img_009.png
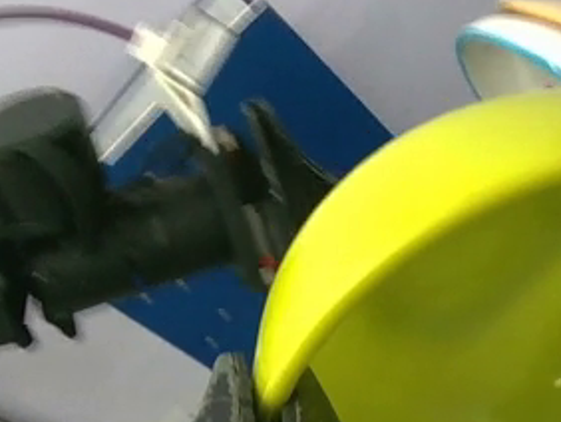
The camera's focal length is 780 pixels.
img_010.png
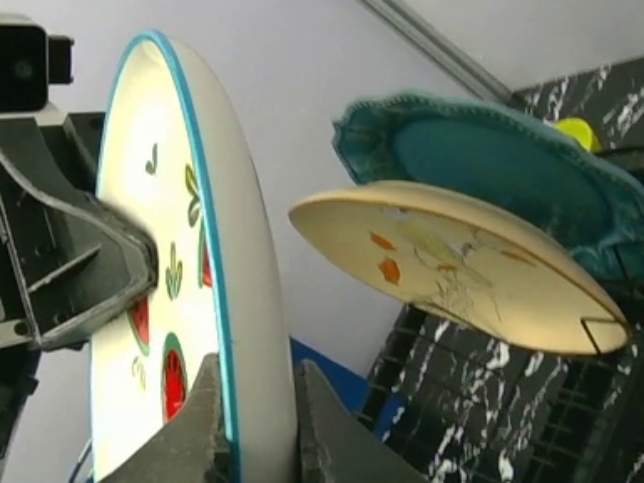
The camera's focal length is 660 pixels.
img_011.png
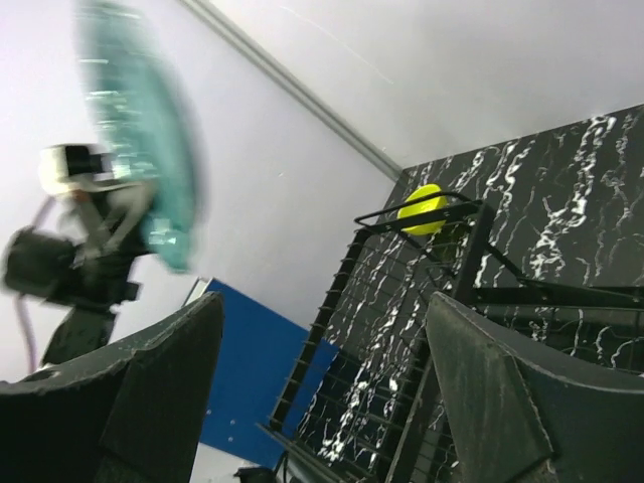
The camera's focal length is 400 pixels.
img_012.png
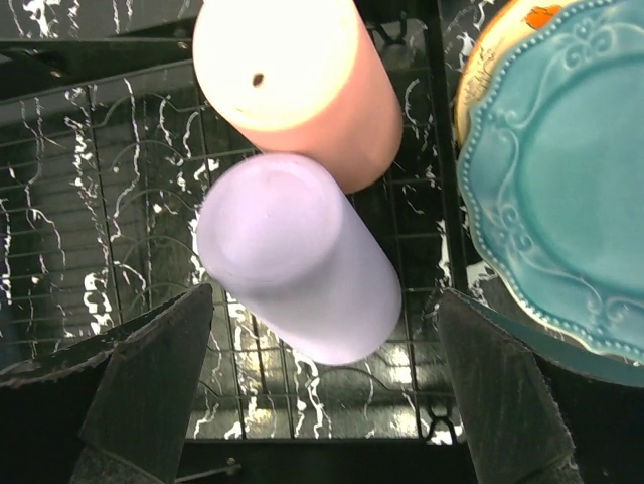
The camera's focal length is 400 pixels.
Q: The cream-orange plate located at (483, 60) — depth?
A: Around 0.23 meters.
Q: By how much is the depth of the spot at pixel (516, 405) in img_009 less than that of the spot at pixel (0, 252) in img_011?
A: 0.51 meters.
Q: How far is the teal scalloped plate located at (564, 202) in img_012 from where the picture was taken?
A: Around 0.23 meters.
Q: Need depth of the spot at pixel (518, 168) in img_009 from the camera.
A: Around 0.11 meters.
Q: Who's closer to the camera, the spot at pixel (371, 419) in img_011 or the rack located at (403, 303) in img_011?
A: The spot at pixel (371, 419) in img_011.
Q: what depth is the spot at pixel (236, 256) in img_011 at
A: Around 0.89 meters.
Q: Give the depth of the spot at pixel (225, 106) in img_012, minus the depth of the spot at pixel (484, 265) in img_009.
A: -0.04 meters.
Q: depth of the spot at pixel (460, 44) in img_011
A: Around 0.64 meters.
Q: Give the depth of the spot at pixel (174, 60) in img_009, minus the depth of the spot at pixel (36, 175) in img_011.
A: -0.31 meters.
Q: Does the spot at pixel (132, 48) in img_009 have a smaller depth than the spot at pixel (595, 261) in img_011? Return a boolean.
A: False
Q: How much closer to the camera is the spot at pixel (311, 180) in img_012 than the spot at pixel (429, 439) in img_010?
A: 0.63 meters.
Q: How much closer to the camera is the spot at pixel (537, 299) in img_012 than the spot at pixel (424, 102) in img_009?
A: 0.60 meters.
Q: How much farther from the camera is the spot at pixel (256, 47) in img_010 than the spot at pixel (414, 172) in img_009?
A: 0.77 meters.
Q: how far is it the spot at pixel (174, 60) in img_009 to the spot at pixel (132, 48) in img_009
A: Around 0.31 meters.
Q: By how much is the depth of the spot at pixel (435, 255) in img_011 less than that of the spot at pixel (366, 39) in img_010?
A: 0.19 meters.
